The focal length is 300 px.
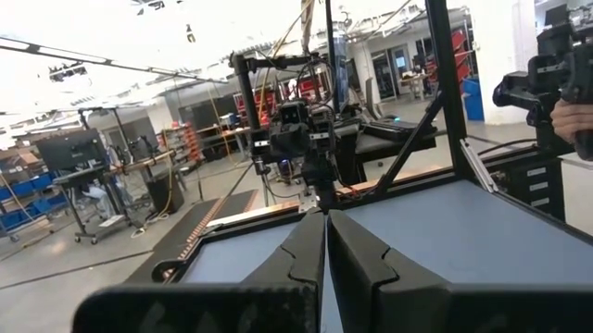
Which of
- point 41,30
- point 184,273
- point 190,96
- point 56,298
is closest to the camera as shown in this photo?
point 184,273

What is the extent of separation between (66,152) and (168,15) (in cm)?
228.1

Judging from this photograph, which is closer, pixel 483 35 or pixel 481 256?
pixel 481 256

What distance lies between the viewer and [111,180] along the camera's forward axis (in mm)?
3919

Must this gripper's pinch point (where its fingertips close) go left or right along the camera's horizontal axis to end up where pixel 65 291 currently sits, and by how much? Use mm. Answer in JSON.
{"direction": "left", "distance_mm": 1995}

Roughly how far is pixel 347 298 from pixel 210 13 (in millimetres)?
5070

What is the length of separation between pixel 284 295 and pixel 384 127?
1.365 m

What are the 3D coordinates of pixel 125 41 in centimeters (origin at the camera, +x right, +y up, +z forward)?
(-237.3, 176.1, 405.7)

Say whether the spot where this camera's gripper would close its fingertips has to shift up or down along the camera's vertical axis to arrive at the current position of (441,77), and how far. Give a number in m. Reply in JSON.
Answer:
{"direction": "up", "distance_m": 0.248}

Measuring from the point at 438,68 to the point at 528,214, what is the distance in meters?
0.388

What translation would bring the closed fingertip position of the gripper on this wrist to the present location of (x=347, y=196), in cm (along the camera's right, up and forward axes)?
(12.2, -5.3, 70.4)

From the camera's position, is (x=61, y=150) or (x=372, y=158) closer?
(x=372, y=158)

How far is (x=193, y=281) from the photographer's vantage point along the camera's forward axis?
0.656m

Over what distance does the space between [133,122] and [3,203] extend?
190.9 centimetres

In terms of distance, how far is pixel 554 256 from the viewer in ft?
1.399

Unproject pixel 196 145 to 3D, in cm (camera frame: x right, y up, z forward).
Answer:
(-174.4, 41.2, 510.6)

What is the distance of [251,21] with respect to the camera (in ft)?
15.005

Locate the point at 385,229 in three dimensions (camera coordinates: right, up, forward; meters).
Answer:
(0.183, -0.127, 0.633)

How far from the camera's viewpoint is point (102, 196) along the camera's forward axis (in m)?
3.942

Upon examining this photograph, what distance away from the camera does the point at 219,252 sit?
29.91 inches

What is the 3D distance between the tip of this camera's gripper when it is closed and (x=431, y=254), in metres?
0.471

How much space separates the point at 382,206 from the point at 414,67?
486.4 cm

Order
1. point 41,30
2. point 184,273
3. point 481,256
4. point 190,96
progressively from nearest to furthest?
point 481,256 → point 184,273 → point 41,30 → point 190,96

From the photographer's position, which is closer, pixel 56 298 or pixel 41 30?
pixel 56 298

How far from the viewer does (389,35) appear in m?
4.823

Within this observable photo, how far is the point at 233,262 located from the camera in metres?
0.687

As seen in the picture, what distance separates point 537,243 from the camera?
45.9cm
